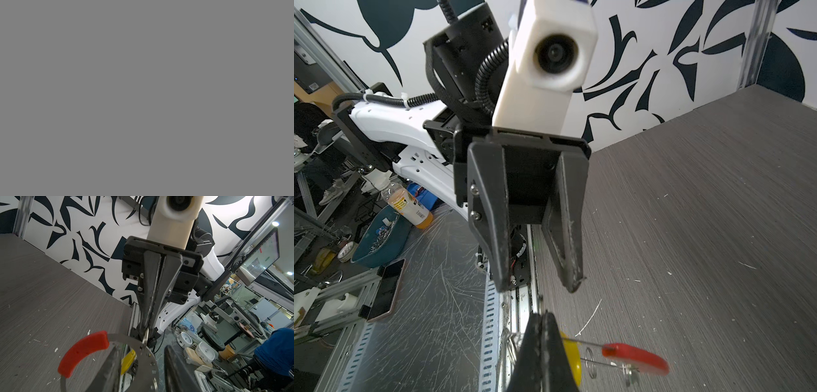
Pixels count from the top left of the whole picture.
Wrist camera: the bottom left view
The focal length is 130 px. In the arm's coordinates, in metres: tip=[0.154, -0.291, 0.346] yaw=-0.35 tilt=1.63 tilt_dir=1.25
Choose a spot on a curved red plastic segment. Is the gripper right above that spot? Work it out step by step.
Curved red plastic segment: pixel (83, 353)
Going straight down, the gripper lands at: (135, 361)
Offset right in the picture ≈ -0.034 m
Offset up in the picture ≈ 0.024 m
Picture right, in the arm's axes = (cos(yaw), sin(yaw)) = (cos(-0.35), sin(-0.35)) = (0.939, -0.343)
Picture up, in the arm's axes = (-sin(yaw), cos(yaw)) = (0.343, 0.939)
Move = offset right · picture right + offset up · picture up = -0.034 · (0.939, -0.343) + 0.024 · (0.343, 0.939) = (-0.024, 0.034) m
Target = tip + move = (0.154, -0.291) + (-0.024, 0.034) = (0.130, -0.257) m
Distance to move = √((-0.024)² + 0.034²) = 0.042 m
Lined up (within 0.02 m)? 0.042 ≥ 0.02, so no
